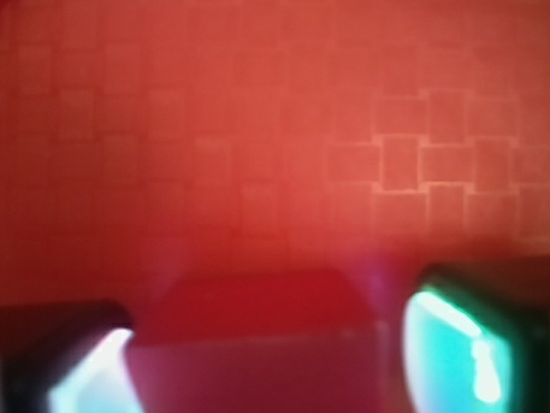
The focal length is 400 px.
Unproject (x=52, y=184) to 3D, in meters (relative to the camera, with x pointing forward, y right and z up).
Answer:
(0.068, -0.039, 0.004)

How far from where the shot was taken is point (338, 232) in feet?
0.23

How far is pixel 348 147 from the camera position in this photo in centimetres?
6.8

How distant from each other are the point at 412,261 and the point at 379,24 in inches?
1.64

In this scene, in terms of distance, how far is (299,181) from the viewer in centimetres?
6.8

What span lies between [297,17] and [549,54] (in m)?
0.05

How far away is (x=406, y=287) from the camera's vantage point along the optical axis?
69 millimetres

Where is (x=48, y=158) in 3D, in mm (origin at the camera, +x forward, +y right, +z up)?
(67, -39, 8)

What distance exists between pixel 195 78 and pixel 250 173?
0.75 inches

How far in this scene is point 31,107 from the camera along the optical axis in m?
0.07

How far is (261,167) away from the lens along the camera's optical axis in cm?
6.8

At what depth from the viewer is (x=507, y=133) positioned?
0.223 feet

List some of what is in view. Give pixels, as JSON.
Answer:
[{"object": "block", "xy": [259, 353]}]

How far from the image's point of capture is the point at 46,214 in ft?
0.22

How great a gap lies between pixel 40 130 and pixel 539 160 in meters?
0.09
